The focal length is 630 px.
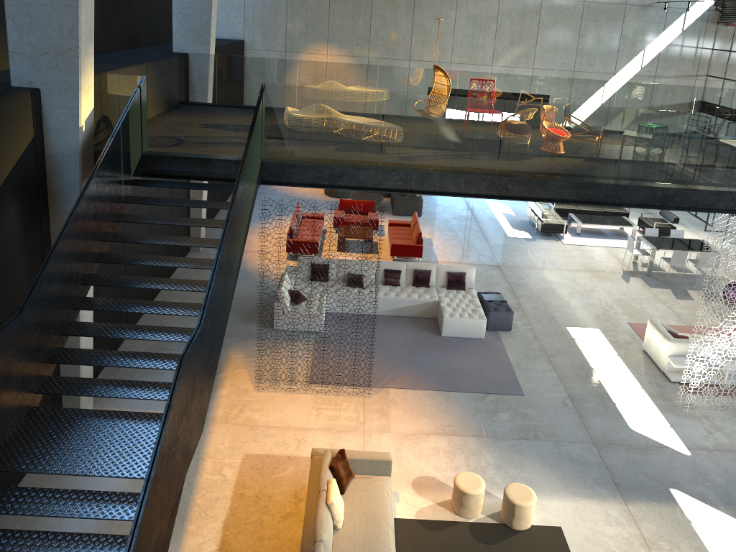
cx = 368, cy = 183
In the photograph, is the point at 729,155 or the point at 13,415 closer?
the point at 13,415

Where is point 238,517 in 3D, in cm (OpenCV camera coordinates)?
(-157, 407, 769)

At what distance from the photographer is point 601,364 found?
11.8 meters

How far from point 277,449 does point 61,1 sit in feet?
21.5

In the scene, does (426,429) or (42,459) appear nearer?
(42,459)

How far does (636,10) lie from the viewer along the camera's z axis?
2096 cm

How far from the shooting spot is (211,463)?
337 inches

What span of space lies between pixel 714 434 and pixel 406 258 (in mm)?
7756

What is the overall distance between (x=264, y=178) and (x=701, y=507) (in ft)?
24.5

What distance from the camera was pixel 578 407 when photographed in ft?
34.1

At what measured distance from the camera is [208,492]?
805 cm

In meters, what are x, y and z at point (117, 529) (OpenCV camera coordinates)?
(-2.94, 4.06, 7.41)

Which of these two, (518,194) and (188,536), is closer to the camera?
(188,536)

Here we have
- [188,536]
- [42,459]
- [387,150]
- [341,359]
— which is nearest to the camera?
[42,459]

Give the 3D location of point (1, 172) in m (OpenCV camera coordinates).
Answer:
(-4.15, -0.12, 7.14)

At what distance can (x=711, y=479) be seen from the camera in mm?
8911

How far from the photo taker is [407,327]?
12.6 m

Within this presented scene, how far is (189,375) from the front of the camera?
5700mm

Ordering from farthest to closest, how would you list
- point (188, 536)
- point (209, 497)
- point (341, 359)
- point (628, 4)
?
point (628, 4) > point (341, 359) > point (209, 497) > point (188, 536)

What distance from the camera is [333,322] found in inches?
498

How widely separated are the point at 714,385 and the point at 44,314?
10.1m

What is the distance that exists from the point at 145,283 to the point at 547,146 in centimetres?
832

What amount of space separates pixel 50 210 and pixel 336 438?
5.10 metres
